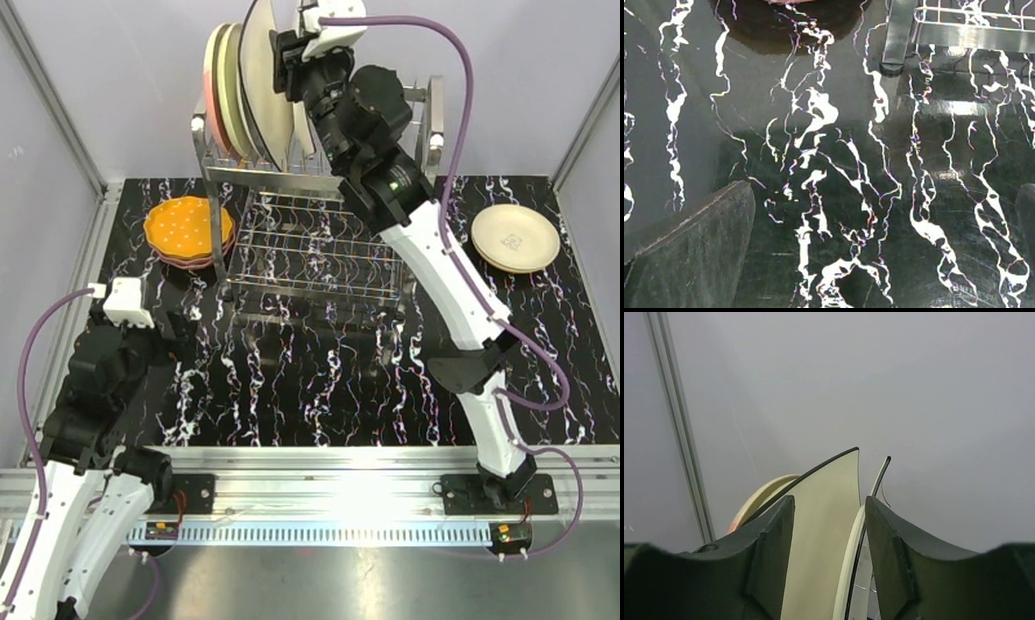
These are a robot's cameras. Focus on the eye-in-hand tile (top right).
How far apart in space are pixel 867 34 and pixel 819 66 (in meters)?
0.060

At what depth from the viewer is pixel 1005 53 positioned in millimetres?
425

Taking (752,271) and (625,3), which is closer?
(752,271)

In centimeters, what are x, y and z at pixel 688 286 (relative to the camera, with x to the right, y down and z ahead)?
(-3.1, 2.9, 10.7)

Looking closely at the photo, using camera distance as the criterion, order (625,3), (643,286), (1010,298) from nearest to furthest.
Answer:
(643,286), (1010,298), (625,3)

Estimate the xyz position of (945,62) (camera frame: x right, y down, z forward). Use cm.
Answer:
(11.2, -8.8, 42.3)

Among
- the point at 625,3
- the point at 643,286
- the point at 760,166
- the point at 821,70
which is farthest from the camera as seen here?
the point at 625,3

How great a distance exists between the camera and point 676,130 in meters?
0.405

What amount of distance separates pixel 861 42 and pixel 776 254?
0.688ft

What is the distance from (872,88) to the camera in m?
0.415

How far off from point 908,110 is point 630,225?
0.803 feet

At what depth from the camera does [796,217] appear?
37.5 centimetres

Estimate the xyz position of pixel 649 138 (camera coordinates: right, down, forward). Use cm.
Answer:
(-14.8, -1.3, 40.3)

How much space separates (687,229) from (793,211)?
0.272 meters

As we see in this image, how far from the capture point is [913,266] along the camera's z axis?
35.7 centimetres

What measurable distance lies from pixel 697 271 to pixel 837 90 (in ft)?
1.044

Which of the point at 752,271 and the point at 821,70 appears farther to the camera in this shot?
the point at 821,70

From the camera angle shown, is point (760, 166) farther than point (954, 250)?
Yes

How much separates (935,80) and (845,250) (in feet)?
0.580

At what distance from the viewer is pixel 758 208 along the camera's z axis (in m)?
0.379

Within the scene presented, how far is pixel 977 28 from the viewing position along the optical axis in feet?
1.125

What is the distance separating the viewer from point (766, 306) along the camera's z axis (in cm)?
35.2

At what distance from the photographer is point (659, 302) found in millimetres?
95
